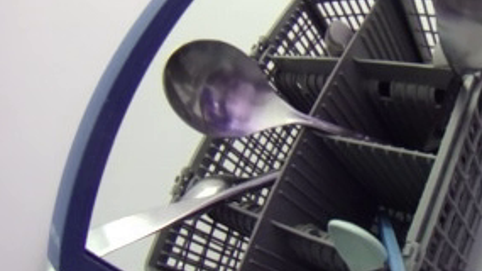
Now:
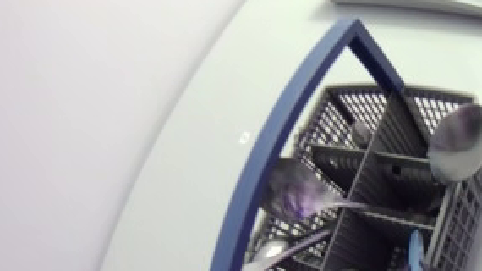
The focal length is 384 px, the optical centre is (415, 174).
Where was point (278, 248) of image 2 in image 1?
[211, 189]
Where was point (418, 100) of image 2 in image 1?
[419, 3]
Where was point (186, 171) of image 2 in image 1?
[148, 124]
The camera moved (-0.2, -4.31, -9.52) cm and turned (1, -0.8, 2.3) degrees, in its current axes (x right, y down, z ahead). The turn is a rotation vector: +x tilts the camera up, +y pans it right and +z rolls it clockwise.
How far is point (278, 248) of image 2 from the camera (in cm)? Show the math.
Same point in image 1: (211, 189)
Lens distortion: too large to triangulate
Estimated depth ≈ 28.8 cm
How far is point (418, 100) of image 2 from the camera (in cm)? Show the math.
Same point in image 1: (419, 3)
Lens distortion: too large to triangulate
Estimated depth ≈ 33.1 cm
